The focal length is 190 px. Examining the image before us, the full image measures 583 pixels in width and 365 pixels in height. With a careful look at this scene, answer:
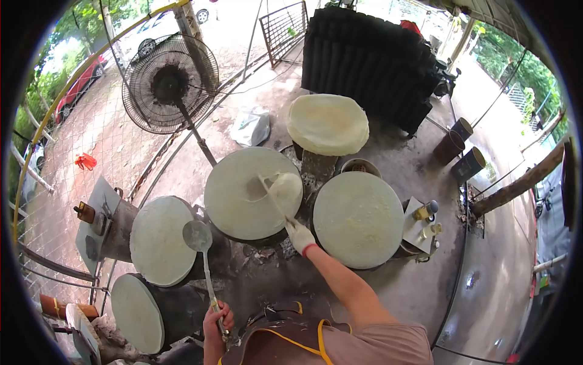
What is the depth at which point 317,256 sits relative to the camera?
0.48 m

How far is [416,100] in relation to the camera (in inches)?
60.64

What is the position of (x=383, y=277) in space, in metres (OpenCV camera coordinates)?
(0.718, 0.723, 1.219)

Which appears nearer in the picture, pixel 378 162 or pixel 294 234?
pixel 294 234

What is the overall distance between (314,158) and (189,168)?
134.3 cm

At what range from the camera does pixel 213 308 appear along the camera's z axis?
356 millimetres

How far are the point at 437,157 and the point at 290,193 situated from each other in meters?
2.38

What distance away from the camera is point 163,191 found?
1523mm

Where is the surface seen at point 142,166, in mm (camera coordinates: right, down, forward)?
(-1889, -235, 1767)

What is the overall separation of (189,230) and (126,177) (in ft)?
6.70

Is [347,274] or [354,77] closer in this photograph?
[347,274]

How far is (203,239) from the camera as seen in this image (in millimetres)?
494

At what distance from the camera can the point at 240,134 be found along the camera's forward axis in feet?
5.62

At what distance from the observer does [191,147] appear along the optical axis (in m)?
1.79

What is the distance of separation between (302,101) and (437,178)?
206.6cm

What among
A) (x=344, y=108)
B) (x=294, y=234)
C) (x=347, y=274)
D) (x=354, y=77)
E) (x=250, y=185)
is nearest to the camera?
(x=347, y=274)

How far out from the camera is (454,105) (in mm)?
2410

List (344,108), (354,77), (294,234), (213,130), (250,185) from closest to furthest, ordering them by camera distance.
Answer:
(294,234) < (250,185) < (344,108) < (354,77) < (213,130)

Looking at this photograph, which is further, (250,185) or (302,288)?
(302,288)

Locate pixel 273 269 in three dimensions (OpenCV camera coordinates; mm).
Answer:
(-146, 631, 1302)

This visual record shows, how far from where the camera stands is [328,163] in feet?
3.25

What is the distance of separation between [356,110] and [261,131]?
1.16 meters

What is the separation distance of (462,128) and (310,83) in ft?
7.45
